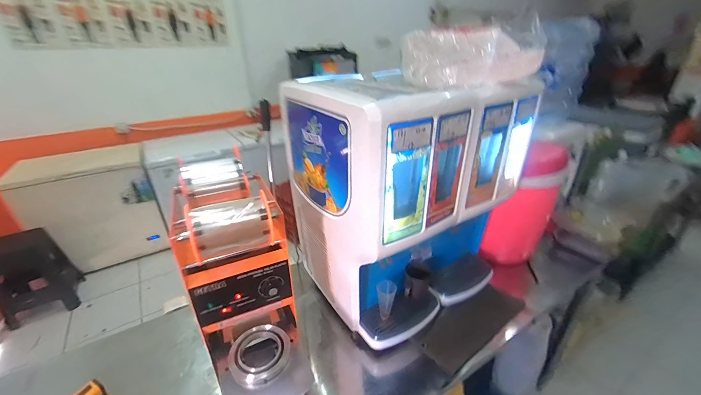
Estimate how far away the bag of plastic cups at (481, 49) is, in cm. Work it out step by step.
Edges: (401, 62), (546, 42)
True span ≈ 33.4 cm
Span in pixels = √((546 - 401)² + (62 - 42)²) = 146 px
Focal length ≈ 300 px
Distance = focal length × true span / span in pixels = 300 × 33.4 / 146 = 68.6 cm
